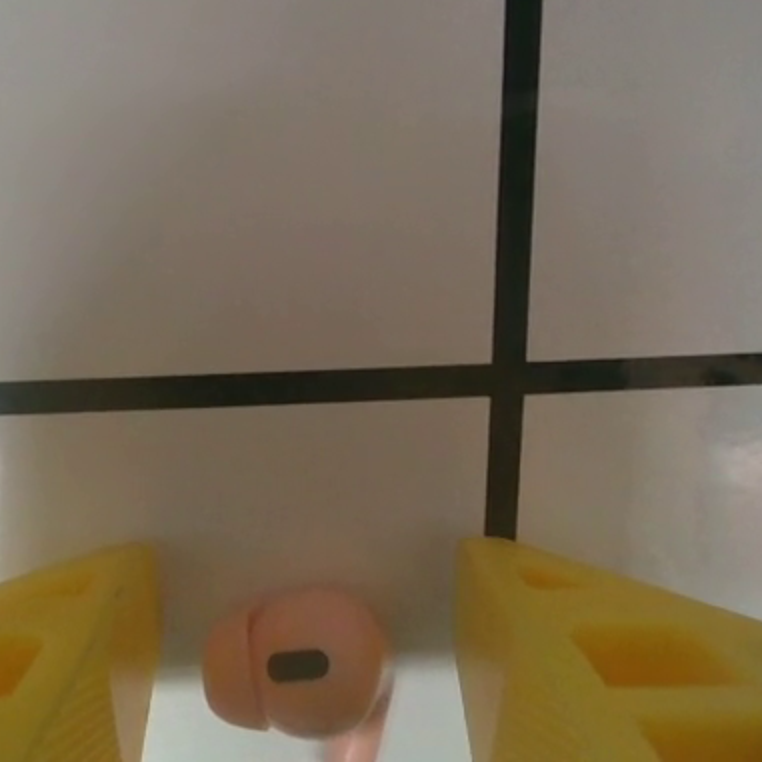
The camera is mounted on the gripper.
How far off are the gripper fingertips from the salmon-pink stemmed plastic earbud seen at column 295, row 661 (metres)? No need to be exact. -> around 0.01 m
